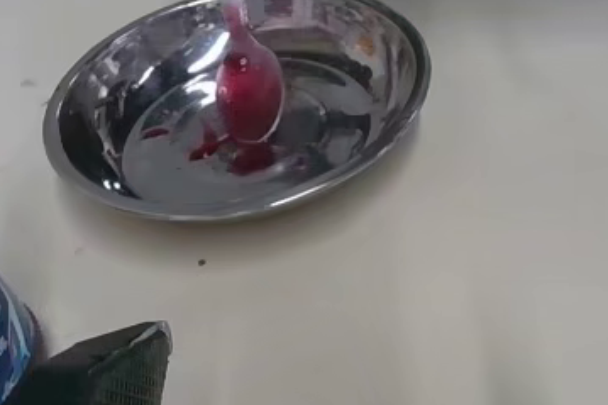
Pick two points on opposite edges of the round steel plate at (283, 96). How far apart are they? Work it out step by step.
Actual size ≈ 13.6 cm
Opposite edges: (44, 144), (429, 67)
Size in pixels = √((429 − 44)² + (144 − 67)²) = 393 px
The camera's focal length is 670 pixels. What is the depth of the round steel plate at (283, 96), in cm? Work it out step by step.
Distance from the camera = focal length × actual size / size in pixels = 670 × 13.6 / 393 = 23.2 cm
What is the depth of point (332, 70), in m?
0.266
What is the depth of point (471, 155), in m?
0.239
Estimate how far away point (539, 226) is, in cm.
21.3
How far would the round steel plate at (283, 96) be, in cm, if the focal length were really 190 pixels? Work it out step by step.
Distance from the camera = focal length × actual size / size in pixels = 190 × 13.6 / 393 = 6.6 cm
